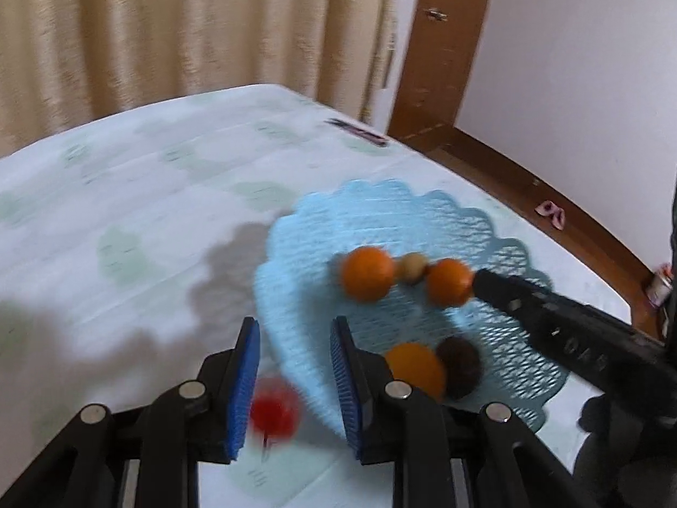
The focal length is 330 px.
Q1. How much is the width of the orange fruit at (366,268), in cm? Roughly is fine. Write numbers in words.
A1. four centimetres

Q2. How far is the pale blue lattice basket at (299,295) from the yellow fruit at (413,364), in cm? Roughly is fine. Write numbers in words.
A2. eight centimetres

Q3. What's the distance to the pale blue lattice basket from the camera position, in cm? Roughly is fine. Write numbers in words.
A3. twenty-one centimetres

Q4. i need the depth for the yellow fruit at (413,364)
[cm] Roughly is fine. Write numbers in words.
A4. seventeen centimetres

Q5. Can you estimate how far the dark fruit at (462,359) is from the orange fruit at (366,268), in cm? Roughly is fine. Write numbers in words.
A5. nine centimetres

